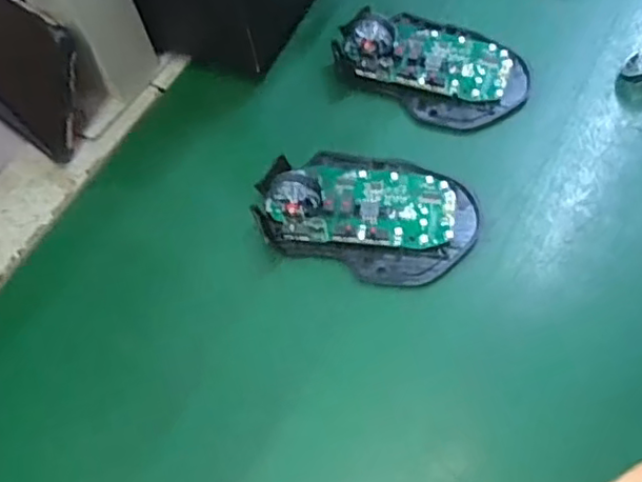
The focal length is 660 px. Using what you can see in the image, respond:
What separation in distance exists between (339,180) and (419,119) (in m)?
0.069

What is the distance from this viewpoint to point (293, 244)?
0.348 metres

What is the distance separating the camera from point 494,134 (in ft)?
1.286

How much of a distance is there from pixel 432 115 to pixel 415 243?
9.2 centimetres

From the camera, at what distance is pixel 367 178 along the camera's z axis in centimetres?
36.6

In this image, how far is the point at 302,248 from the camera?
34.9 centimetres

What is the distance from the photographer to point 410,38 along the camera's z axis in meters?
0.412

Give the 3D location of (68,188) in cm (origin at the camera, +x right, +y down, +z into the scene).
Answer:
(-14.6, -3.0, 39.2)

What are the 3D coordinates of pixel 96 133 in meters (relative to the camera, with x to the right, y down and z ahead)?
(-0.135, -0.065, 0.407)

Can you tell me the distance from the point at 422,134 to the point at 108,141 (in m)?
0.188

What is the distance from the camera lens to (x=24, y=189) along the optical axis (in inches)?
15.52

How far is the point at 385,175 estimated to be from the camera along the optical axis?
36.5 cm

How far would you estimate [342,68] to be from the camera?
41.7cm

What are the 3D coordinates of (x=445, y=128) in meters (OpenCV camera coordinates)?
(0.075, -0.066, 0.391)

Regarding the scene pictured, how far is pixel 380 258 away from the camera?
13.48 inches
